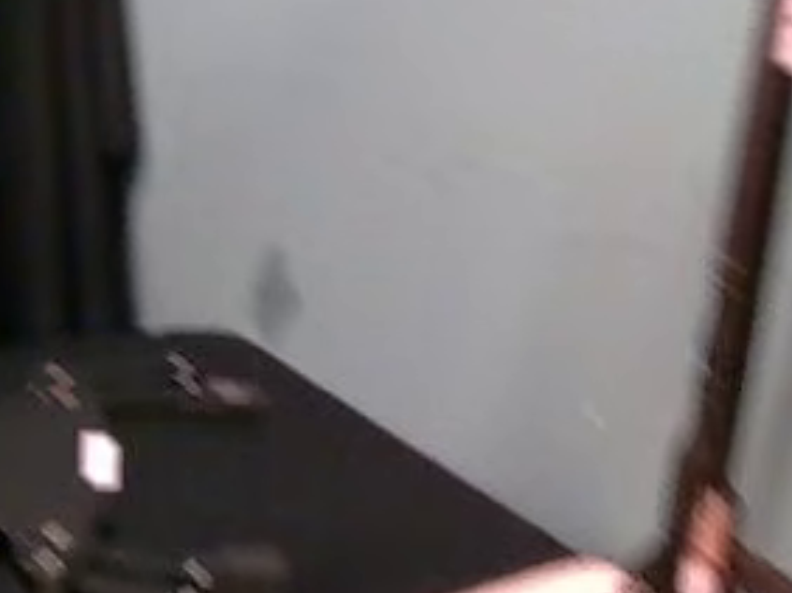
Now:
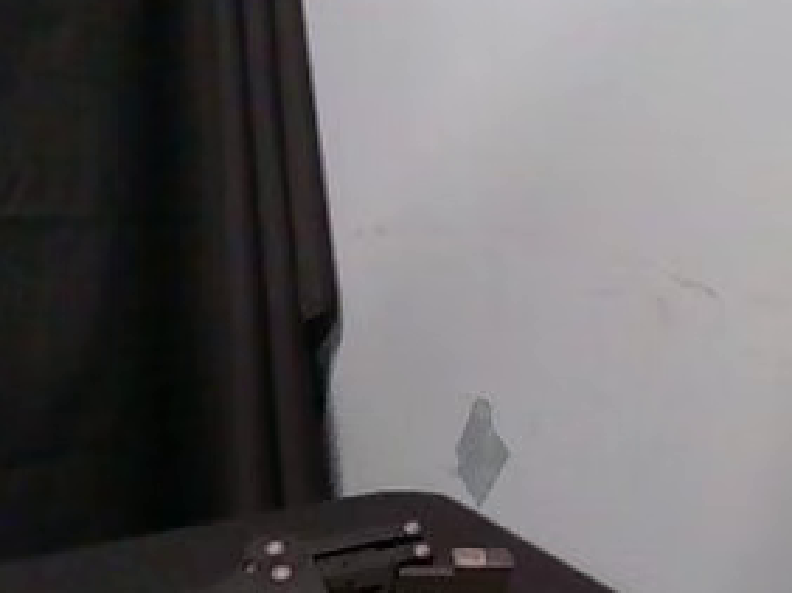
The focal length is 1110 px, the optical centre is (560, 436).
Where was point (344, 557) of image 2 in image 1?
[115, 384]
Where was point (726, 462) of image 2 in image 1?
[484, 317]
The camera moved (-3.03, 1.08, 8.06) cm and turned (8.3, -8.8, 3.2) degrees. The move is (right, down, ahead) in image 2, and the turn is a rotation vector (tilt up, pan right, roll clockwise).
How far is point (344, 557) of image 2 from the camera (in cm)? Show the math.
In image 1: (115, 384)
Lens distortion: small
With the camera's turn undone = (115, 384) rotated by (-8.3, 8.8, -3.2) degrees = (304, 563)
Disparity in x = 304 − 344 = -40 px
Pixels from centre = 304 − 560 = -256 px
Depth = (focal length × move right − pixels from centre × move ahead) ÷ disparity = (1110 × (-3.03) − (-256) × 8.06) ÷ (-40) = (-3363.3 − (-2063.36)) ÷ (-40) = -1299.94 ÷ (-40) = 32.5 cm
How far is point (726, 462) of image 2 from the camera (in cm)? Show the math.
In image 1: (484, 317)
Lens distortion: small
With the camera's turn undone = (484, 317) rotated by (-8.3, 8.8, -3.2) degrees = (653, 478)
Disparity in x = 653 − 726 = -73 px
Pixels from centre = 653 − 560 = 93 px
Depth = (focal length × move right − pixels from centre × move ahead) ÷ disparity = (1110 × (-3.03) − 93 × 8.06) ÷ (-73) = (-3363.3 − 749.58) ÷ (-73) = -4112.88 ÷ (-73) = 56.3 cm
